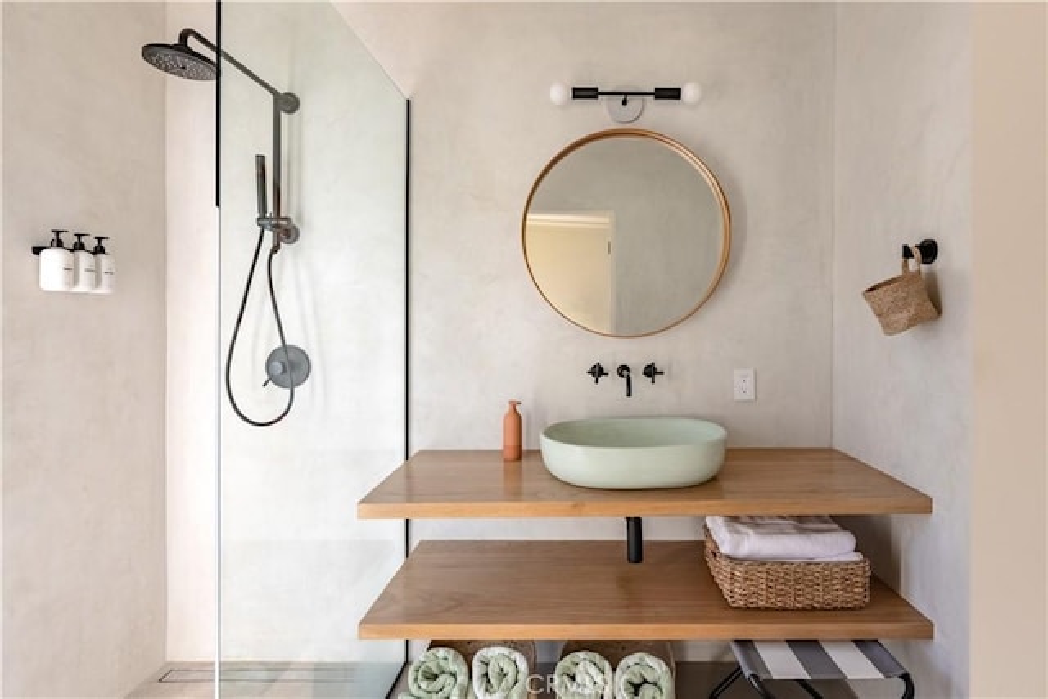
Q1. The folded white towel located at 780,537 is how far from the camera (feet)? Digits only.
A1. 6.3

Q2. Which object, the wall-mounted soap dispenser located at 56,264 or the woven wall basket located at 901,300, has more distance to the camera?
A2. wall-mounted soap dispenser

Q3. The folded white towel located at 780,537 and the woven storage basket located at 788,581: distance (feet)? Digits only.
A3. 0.4

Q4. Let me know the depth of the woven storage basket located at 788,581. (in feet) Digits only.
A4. 6.3

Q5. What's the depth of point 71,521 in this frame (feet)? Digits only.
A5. 7.9

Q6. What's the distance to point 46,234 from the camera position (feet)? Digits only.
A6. 7.5

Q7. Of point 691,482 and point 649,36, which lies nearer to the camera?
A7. point 691,482

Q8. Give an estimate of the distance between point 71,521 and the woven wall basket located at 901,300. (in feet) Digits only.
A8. 9.5

